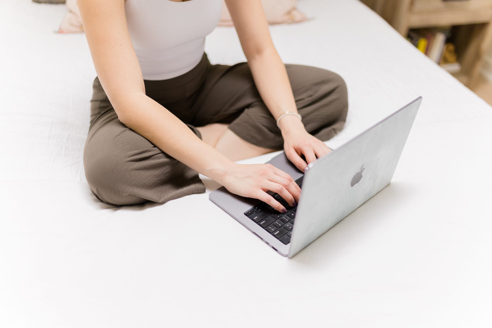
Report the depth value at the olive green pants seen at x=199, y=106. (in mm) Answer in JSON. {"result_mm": 1403}
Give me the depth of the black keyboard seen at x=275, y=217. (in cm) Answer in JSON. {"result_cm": 100.9}
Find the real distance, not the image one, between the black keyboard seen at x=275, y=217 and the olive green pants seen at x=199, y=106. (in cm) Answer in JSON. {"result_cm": 49.9}
